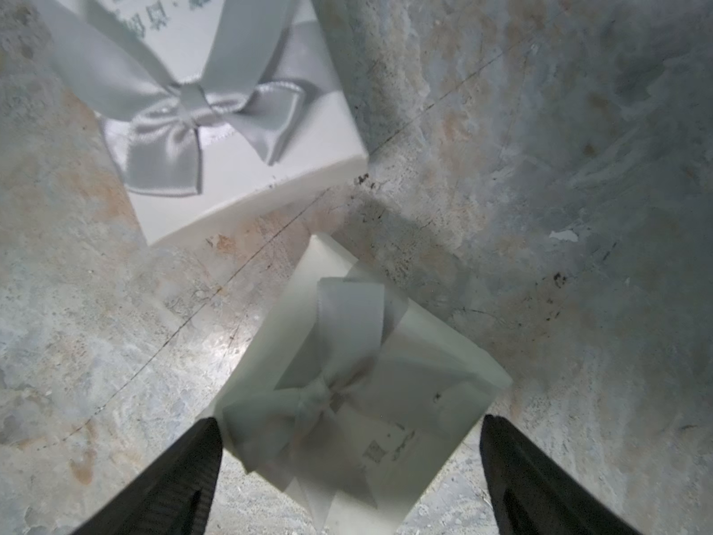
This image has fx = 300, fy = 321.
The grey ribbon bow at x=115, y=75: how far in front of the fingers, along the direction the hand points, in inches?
1.5 in
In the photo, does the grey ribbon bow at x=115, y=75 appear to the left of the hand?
yes
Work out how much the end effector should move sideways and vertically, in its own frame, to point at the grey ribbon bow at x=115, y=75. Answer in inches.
left: 2.7 in; up: 3.7 in
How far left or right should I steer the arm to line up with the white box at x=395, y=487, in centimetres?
right: 1.5 cm
